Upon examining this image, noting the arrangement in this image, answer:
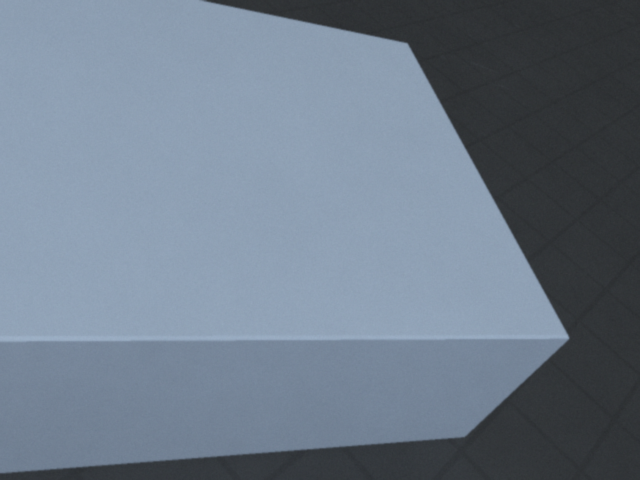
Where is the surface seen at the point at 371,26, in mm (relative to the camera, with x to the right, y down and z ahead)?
(37, -151, 463)

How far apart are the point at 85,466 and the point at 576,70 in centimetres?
49.2

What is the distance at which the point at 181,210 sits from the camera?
18.3 cm

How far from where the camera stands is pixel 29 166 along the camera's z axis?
0.174 m

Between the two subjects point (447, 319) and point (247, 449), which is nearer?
point (447, 319)

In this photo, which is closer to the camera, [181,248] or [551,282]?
[181,248]

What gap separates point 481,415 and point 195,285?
0.125 metres

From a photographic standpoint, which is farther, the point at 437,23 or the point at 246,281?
the point at 437,23

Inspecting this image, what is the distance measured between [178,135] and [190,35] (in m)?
0.060

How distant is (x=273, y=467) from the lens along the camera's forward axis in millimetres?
216

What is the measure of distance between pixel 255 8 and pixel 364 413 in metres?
0.300

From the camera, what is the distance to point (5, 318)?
0.143m

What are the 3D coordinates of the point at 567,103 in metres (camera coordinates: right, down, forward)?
(0.186, -0.102, 0.490)

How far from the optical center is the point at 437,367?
7.80 inches

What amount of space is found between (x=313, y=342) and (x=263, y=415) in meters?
0.040

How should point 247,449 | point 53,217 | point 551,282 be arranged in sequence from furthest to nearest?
1. point 551,282
2. point 247,449
3. point 53,217

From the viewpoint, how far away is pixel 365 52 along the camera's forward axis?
0.284 metres

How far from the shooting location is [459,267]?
0.208 m

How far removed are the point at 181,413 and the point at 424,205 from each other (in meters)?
0.104

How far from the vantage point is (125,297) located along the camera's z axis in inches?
6.18

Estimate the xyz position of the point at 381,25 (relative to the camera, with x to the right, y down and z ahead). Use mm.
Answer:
(44, -154, 470)

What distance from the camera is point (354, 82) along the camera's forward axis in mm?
263

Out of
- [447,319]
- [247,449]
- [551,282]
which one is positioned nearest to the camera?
[447,319]
